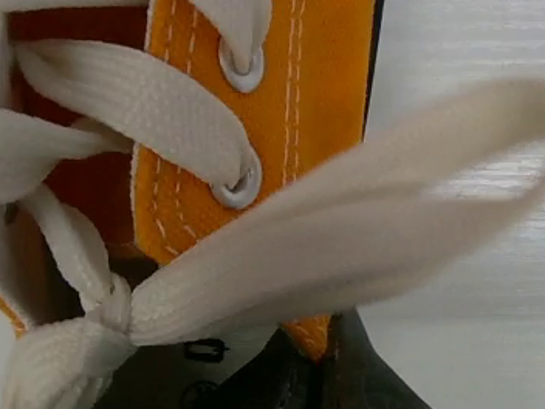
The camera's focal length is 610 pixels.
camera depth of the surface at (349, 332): 5 inches
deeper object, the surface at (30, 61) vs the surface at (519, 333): the surface at (519, 333)
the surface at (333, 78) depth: 4 inches
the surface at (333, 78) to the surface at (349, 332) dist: 2 inches
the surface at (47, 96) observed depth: 3 inches
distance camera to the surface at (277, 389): 3 inches
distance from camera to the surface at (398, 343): 7 inches
